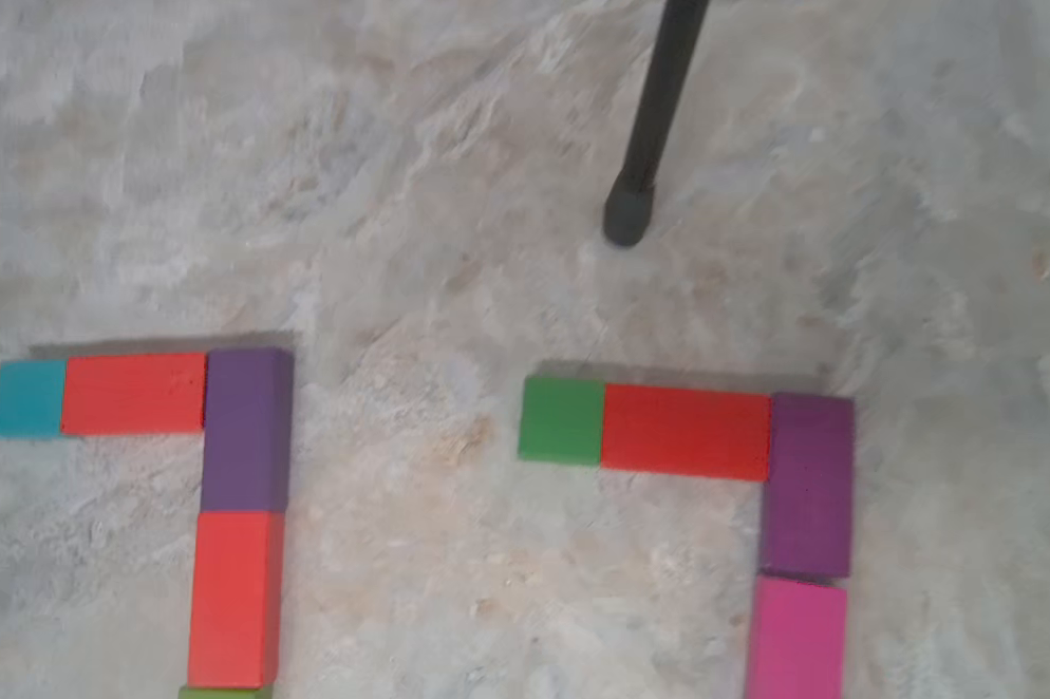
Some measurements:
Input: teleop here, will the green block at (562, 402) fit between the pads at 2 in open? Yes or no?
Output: yes
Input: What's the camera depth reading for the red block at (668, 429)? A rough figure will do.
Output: 10 in
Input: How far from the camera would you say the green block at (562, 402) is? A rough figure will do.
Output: 10 in
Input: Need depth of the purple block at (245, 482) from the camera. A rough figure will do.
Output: 11 in
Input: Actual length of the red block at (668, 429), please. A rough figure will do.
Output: 2 in
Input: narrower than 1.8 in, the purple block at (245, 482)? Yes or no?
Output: yes
